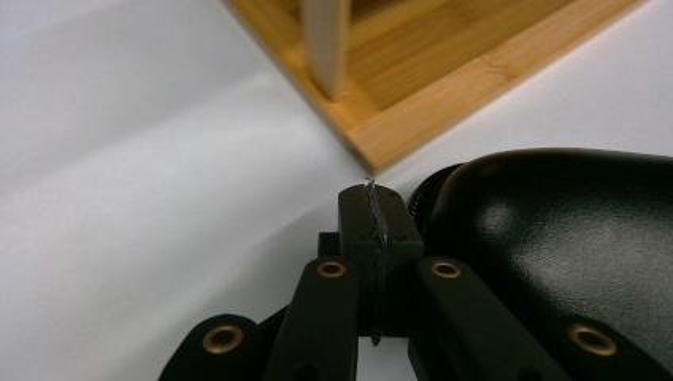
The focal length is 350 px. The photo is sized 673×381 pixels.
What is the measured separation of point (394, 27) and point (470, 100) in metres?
0.058

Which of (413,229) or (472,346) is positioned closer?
(472,346)

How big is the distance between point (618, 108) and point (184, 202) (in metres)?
0.203

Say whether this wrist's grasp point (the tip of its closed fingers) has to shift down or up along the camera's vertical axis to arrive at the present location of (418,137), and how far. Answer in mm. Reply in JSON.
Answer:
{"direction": "up", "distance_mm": 30}

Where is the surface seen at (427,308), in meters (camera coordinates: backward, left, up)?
(-0.066, -0.017, -0.023)

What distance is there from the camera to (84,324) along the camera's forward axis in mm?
121

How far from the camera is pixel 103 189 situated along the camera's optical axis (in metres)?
0.142

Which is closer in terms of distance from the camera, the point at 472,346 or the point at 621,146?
the point at 472,346

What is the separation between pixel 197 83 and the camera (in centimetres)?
16.6

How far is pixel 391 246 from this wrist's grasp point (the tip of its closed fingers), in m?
0.036

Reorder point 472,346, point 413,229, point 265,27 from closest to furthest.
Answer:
point 472,346 < point 413,229 < point 265,27

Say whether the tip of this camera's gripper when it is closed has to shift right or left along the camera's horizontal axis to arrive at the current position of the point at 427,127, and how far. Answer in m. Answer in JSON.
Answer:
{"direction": "right", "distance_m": 0.029}

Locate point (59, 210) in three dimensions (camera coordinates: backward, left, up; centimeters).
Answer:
(-13.8, 11.2, -0.8)

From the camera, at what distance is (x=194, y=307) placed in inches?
4.87

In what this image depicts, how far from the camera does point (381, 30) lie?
0.570ft

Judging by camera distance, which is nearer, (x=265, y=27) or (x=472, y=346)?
(x=472, y=346)

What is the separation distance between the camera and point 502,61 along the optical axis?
162 millimetres

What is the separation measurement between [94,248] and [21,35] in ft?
0.439

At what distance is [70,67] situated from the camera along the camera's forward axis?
0.558 ft

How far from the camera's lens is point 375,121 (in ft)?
0.472

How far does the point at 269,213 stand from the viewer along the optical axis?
0.139m

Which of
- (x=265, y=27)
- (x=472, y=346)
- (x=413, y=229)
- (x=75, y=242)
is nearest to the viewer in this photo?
(x=472, y=346)

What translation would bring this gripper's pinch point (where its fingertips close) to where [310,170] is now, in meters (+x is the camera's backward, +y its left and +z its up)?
(-0.033, 0.021, 0.016)

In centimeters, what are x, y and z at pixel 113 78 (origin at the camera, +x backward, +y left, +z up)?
(-16.7, 10.9, 5.5)

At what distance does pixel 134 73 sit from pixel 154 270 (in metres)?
0.101

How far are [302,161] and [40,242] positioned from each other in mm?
107

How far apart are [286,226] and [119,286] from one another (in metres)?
0.065
